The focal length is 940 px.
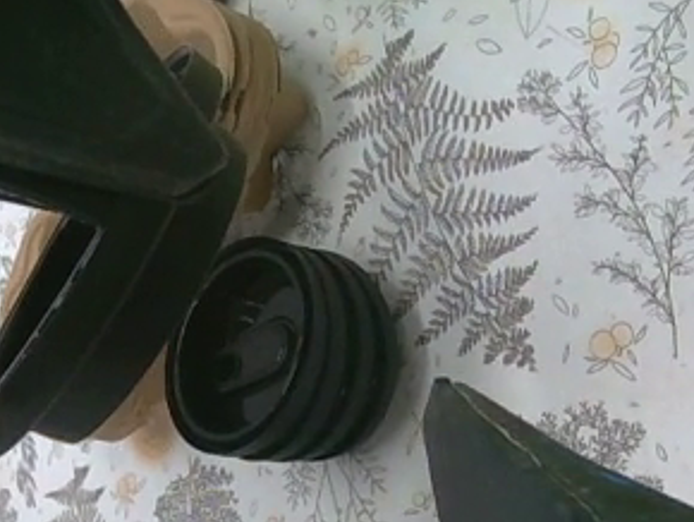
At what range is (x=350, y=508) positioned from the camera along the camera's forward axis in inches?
15.87

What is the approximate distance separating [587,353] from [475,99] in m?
0.11

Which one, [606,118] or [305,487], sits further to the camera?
[305,487]

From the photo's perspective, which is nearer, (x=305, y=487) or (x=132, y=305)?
(x=132, y=305)

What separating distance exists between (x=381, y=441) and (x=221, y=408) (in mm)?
70

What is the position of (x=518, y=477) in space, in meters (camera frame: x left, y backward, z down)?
(-0.019, -0.106, 0.024)

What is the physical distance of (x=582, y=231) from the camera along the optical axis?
0.35 metres

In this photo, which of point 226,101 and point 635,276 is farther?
point 226,101

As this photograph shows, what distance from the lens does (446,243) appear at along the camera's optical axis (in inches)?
15.36

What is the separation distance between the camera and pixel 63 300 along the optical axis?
146 mm

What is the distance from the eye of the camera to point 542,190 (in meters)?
0.37

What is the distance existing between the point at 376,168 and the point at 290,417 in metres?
0.12

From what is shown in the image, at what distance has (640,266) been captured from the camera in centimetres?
33.9

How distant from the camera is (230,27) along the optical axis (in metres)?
0.39

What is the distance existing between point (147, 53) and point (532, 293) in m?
0.24

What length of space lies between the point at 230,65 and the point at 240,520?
0.21 m

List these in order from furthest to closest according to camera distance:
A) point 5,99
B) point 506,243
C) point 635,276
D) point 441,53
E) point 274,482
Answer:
point 274,482, point 441,53, point 506,243, point 635,276, point 5,99

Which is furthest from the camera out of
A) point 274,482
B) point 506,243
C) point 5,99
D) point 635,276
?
point 274,482

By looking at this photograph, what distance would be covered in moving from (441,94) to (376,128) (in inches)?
1.35

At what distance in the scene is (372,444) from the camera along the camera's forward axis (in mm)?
400

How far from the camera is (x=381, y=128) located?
16.53 inches

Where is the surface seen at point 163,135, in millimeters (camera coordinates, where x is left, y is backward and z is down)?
(28, -144, -19)

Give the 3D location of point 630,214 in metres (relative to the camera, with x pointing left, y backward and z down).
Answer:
(-0.097, -0.343, -0.016)
